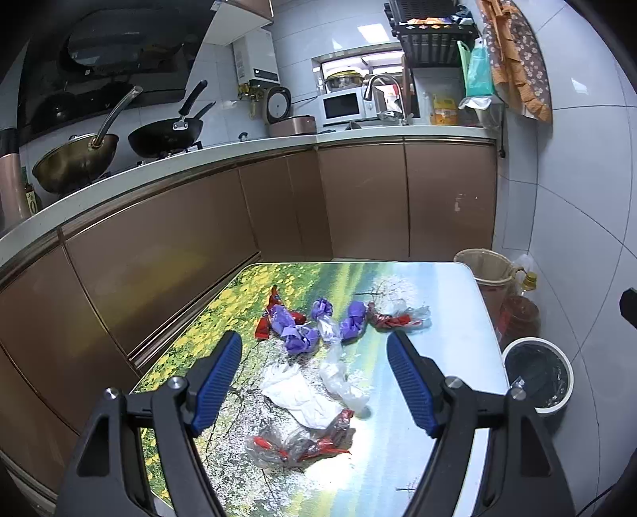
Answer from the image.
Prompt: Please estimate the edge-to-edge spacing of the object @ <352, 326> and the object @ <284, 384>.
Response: about 8.4 cm

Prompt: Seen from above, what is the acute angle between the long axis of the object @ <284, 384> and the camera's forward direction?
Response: about 44 degrees

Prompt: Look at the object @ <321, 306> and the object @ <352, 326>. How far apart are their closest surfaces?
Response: about 3.2 cm

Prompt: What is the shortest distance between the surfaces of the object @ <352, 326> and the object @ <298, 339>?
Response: about 3.6 cm

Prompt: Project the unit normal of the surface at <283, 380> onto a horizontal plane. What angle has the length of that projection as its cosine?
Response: about 76 degrees

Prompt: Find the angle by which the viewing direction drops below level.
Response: about 26 degrees

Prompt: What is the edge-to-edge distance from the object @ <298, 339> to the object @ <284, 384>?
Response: about 2.7 cm

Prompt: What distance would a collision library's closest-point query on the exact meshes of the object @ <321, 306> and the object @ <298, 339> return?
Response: about 2.6 cm

